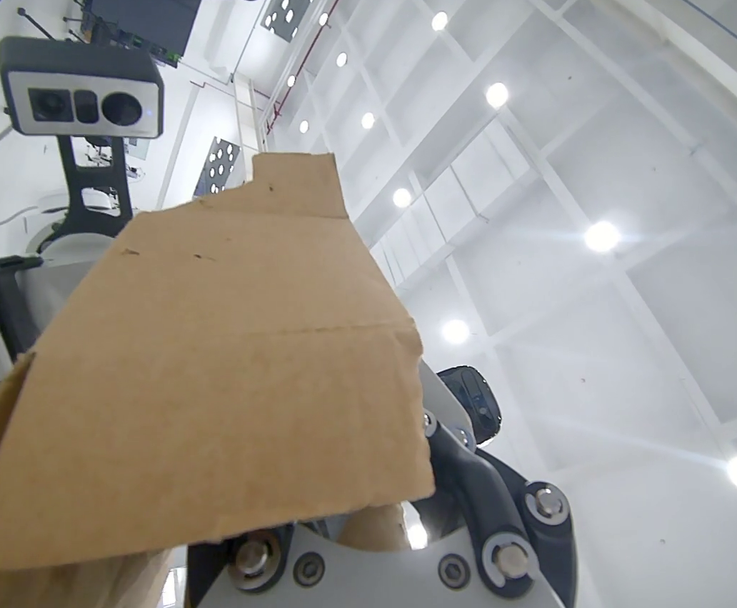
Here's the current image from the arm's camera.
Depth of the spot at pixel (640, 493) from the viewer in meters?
~3.07 m
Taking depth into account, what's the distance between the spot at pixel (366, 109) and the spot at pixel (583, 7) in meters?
~3.80 m
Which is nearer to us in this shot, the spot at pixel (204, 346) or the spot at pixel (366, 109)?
the spot at pixel (204, 346)
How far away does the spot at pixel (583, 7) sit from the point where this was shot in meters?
~4.03 m
